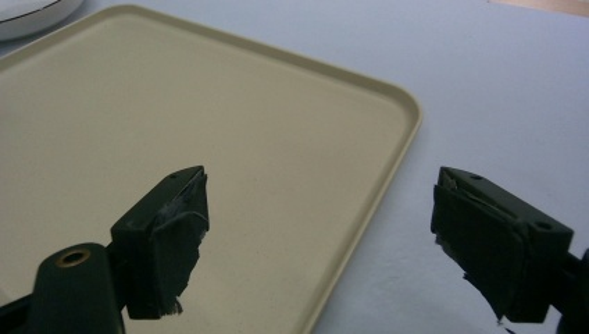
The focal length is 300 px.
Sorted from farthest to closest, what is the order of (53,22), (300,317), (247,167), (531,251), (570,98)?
(53,22)
(570,98)
(247,167)
(300,317)
(531,251)

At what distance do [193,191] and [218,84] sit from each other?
20.5cm

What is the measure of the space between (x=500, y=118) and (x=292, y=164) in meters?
0.166

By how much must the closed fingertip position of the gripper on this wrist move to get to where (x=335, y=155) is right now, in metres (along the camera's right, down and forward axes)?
(0.021, -0.015, 0.104)

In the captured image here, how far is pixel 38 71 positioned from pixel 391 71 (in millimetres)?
343

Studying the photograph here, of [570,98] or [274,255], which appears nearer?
[274,255]

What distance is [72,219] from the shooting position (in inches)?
7.77

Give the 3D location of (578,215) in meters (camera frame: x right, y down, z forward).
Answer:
(0.174, 0.030, 0.184)

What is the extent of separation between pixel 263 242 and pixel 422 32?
26.9 centimetres

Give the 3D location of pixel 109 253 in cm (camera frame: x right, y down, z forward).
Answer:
(-4.1, 1.9, 6.6)

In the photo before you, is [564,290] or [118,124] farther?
[118,124]

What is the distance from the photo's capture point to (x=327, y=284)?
6.33 inches

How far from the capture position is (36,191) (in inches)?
8.32

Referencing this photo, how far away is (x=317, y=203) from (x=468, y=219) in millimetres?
119

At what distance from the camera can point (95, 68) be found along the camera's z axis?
0.297 m

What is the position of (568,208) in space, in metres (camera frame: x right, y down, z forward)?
(0.171, 0.026, 0.186)

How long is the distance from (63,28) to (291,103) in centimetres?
27.8

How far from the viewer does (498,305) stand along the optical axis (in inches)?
2.91

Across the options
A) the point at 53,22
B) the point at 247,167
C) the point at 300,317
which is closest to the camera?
the point at 300,317

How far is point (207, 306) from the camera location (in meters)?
0.162

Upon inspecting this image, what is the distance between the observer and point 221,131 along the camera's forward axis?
0.237m

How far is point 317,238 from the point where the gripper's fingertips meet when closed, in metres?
0.079

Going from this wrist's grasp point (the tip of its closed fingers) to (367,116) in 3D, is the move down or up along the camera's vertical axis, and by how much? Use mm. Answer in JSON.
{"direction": "up", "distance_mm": 46}

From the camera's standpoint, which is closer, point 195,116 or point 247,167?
point 247,167

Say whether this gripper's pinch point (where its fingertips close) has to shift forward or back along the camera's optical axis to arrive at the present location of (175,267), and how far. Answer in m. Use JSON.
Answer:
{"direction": "back", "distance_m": 0.037}

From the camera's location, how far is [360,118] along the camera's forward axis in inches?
9.25

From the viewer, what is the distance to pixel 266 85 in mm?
266
